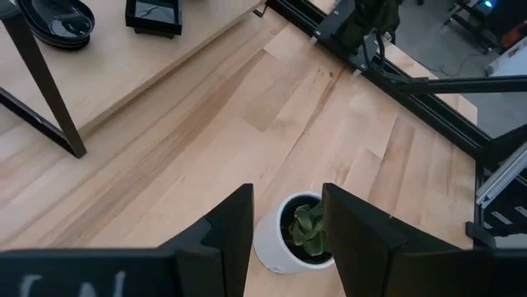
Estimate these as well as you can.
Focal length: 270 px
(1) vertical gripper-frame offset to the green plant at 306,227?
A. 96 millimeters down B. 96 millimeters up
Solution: A.
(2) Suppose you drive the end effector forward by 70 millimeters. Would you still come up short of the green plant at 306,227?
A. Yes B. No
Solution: A.
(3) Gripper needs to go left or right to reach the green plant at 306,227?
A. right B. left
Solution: A.
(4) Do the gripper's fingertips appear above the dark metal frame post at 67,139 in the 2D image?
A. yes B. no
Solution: B.
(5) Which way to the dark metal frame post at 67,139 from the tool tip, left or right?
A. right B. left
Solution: B.
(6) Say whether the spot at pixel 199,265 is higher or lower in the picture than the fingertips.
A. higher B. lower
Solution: B.
